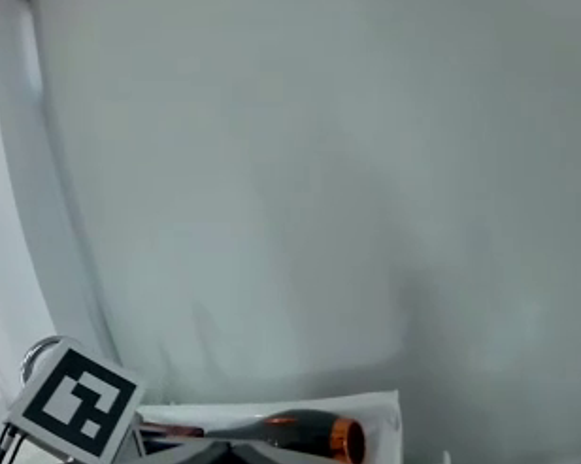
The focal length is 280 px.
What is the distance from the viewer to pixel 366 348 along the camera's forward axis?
499 millimetres

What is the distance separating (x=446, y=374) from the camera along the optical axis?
45.4 centimetres

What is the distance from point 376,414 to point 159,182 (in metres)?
0.638

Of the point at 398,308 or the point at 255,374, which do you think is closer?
the point at 398,308

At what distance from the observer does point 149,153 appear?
0.648m

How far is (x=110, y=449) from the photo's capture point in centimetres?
10.3

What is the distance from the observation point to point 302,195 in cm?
53.8

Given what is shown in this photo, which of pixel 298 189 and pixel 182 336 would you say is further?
pixel 182 336

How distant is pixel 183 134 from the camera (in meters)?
0.617

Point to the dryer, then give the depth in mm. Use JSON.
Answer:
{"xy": [276, 430], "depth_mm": 277}

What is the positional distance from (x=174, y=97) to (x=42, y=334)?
30.89 inches

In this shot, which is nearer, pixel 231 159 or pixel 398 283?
pixel 398 283

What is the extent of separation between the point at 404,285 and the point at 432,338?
10.5cm

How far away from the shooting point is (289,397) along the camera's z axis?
54.2cm

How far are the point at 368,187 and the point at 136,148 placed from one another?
550mm

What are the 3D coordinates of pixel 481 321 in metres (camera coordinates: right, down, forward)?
(0.328, 0.131, 0.440)

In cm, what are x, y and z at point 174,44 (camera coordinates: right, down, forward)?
(-24.9, -46.4, 62.1)

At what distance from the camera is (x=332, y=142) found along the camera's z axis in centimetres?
52.1
